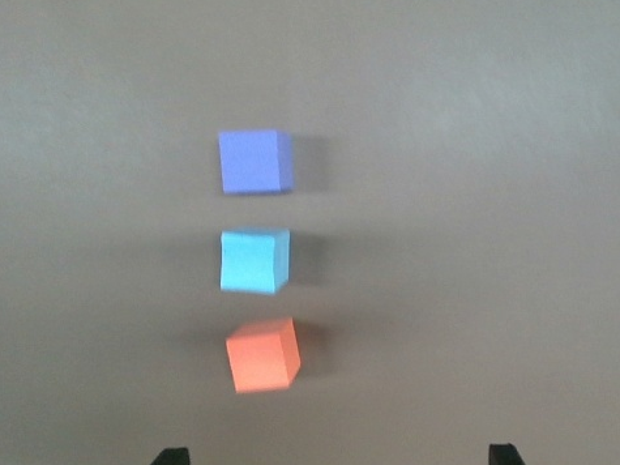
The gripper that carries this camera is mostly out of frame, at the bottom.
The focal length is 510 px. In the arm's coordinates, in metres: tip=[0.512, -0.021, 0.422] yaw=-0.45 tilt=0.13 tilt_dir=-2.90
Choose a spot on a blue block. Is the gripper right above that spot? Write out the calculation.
Blue block: pixel (256, 157)
Spot straight below the gripper: (397, 248)
Offset right in the image ≈ -0.139 m
Offset up in the image ≈ 0.103 m
Image right, in the arm's axes = (cos(yaw), sin(yaw)) = (cos(-0.45), sin(-0.45)) = (0.900, -0.435)
Image up, in the arm's axes = (-sin(yaw), cos(yaw)) = (0.435, 0.900)
Move = offset right × image right + offset up × image up = -0.139 × (0.900, -0.435) + 0.103 × (0.435, 0.900) = (-0.080, 0.153) m
Target = tip + move = (0.512, -0.021) + (-0.080, 0.153) = (0.432, 0.132) m
Distance to move = √((-0.080)² + 0.153²) = 0.173 m
Lined up (within 0.02 m)? 0.173 ≥ 0.02, so no
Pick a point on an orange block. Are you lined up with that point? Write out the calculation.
Orange block: pixel (264, 359)
Spot straight below the gripper: (397, 248)
Offset right in the image ≈ -0.146 m
Offset up in the image ≈ -0.115 m
Image right, in the arm's axes = (cos(yaw), sin(yaw)) = (cos(-0.45), sin(-0.45)) = (0.900, -0.435)
Image up, in the arm's axes = (-sin(yaw), cos(yaw)) = (0.435, 0.900)
Move = offset right × image right + offset up × image up = -0.146 × (0.900, -0.435) + (-0.115) × (0.435, 0.900) = (-0.181, -0.040) m
Target = tip + move = (0.512, -0.021) + (-0.181, -0.040) = (0.331, -0.061) m
Distance to move = √((-0.181)² + (-0.040)²) = 0.185 m
Lined up (within 0.02 m)? 0.185 ≥ 0.02, so no
